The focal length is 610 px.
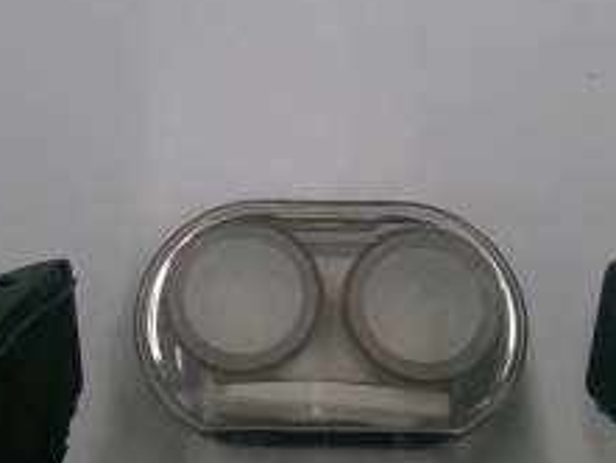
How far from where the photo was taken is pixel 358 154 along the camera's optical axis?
0.418ft

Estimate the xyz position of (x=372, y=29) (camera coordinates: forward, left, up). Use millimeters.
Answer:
(137, -14, 45)

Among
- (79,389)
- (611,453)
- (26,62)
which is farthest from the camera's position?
(26,62)

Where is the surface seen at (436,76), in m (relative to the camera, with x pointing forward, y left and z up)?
(0.133, -0.028, 0.033)

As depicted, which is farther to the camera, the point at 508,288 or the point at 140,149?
the point at 140,149

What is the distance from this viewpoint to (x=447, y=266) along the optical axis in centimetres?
10.2

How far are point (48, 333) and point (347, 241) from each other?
0.164ft

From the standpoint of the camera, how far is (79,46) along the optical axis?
0.439 feet

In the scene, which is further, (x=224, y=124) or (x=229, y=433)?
(x=224, y=124)

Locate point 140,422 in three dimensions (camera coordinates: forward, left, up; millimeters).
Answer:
(110, 31, -35)

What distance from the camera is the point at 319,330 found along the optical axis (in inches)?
3.96

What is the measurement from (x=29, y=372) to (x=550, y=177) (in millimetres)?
104

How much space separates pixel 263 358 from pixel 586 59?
0.319ft

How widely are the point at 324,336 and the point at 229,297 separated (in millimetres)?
17

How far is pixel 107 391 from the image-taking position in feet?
0.366

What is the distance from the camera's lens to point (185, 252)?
4.02 inches

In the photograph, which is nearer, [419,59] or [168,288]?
[168,288]

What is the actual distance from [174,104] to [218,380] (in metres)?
0.063

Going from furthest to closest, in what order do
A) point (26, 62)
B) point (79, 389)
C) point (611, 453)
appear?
1. point (26, 62)
2. point (611, 453)
3. point (79, 389)

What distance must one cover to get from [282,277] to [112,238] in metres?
0.041

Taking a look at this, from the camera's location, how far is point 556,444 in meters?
0.111

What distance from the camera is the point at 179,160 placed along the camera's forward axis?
0.126 m

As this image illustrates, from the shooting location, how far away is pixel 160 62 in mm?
133
